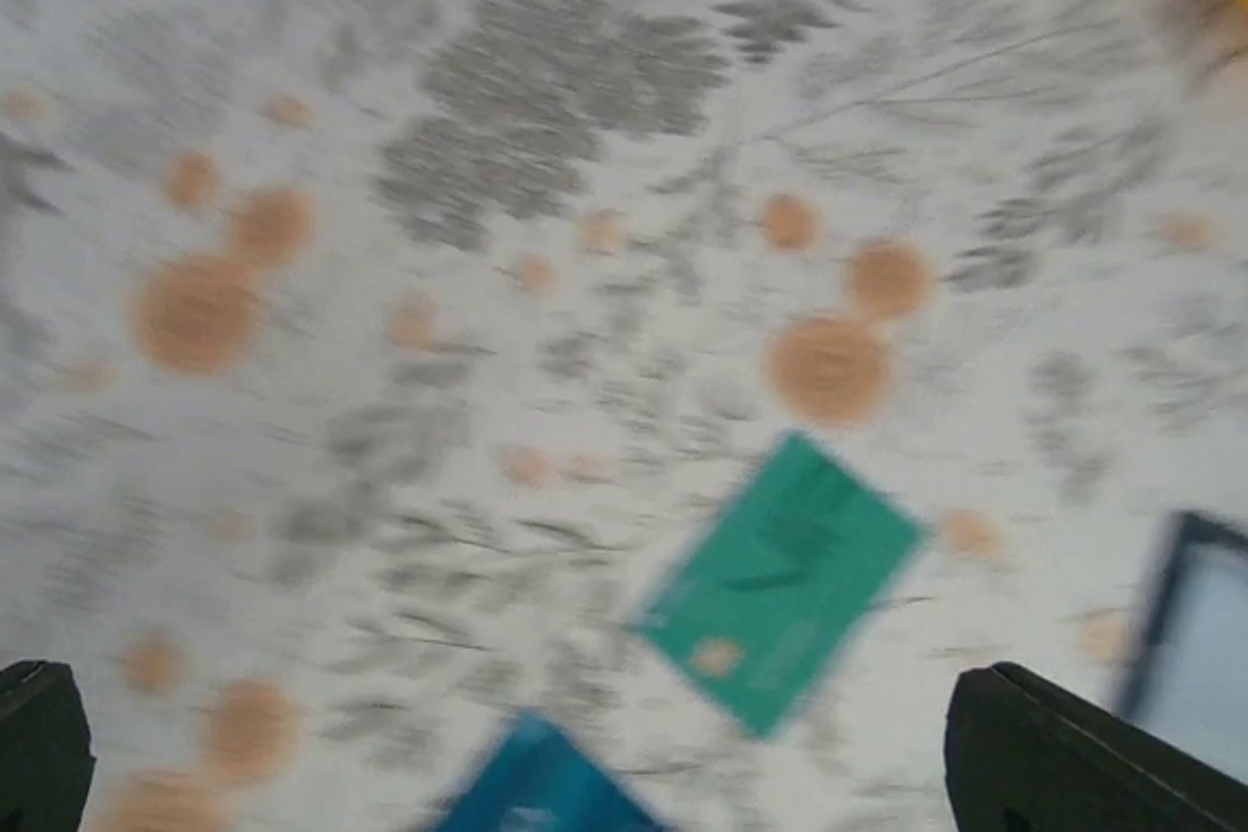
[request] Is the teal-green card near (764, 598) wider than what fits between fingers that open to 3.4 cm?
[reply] yep
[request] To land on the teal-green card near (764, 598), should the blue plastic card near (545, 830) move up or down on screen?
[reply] up
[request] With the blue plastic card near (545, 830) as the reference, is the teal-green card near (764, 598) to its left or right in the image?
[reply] right
